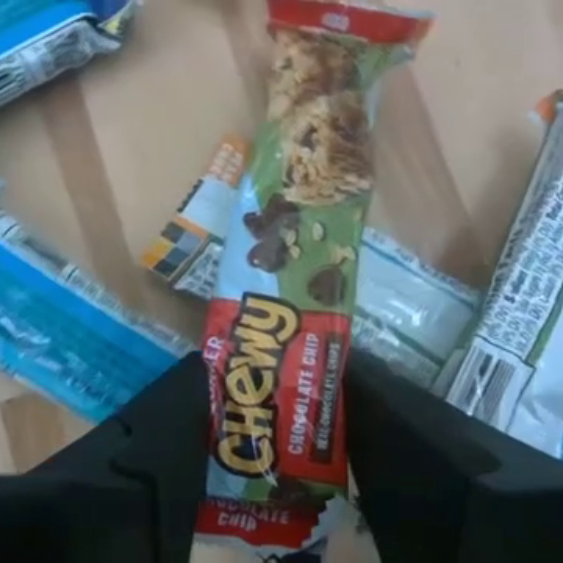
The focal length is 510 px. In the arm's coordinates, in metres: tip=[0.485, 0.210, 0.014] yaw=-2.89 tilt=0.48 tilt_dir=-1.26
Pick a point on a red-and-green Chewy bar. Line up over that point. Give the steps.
Red-and-green Chewy bar: at (290, 282)
Where the gripper would land: (275, 371)
Gap right in the image ~ 0.003 m
Gap up in the image ~ 0.018 m
Image right, in the arm's axes = (cos(yaw), sin(yaw)) = (cos(-2.89), sin(-2.89)) = (-0.969, -0.249)
Image up, in the arm's axes = (-sin(yaw), cos(yaw)) = (0.249, -0.969)
Move = gap right * image right + gap up * image up = 0.003 * (-0.969, -0.249) + 0.018 * (0.249, -0.969) = (0.002, -0.018) m
Target = tip + move = (0.485, 0.210) + (0.002, -0.018) = (0.487, 0.192) m
Distance to move = sqrt(0.002**2 + (-0.018)**2) = 0.018 m
Lined up to begin with (within 0.02 m)? 0.018 < 0.02, so yes
